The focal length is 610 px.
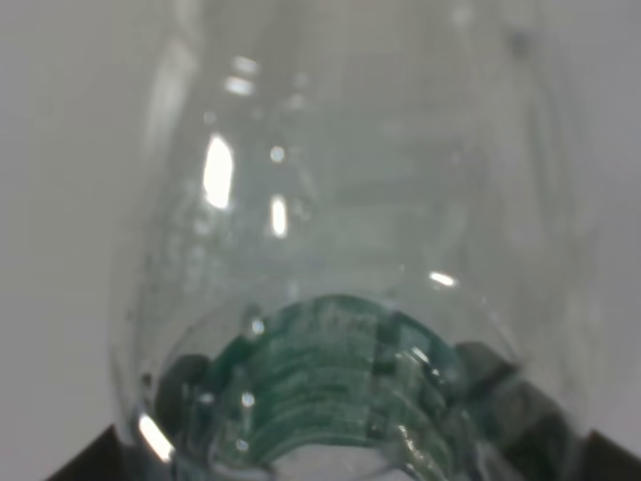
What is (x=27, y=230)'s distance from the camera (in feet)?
0.99

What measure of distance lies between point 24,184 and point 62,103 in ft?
0.14

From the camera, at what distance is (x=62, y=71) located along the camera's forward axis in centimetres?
30.0

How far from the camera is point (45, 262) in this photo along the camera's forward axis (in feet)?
1.00

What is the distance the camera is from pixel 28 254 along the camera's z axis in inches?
11.96

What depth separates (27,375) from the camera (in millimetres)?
305

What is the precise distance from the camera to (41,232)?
0.995ft

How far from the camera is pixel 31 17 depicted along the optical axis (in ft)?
0.98

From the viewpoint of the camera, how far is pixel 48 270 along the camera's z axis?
0.30 m

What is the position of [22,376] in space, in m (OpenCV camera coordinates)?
(-0.147, 0.069, 0.305)

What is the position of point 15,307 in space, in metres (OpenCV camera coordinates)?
(-0.150, 0.035, 0.304)
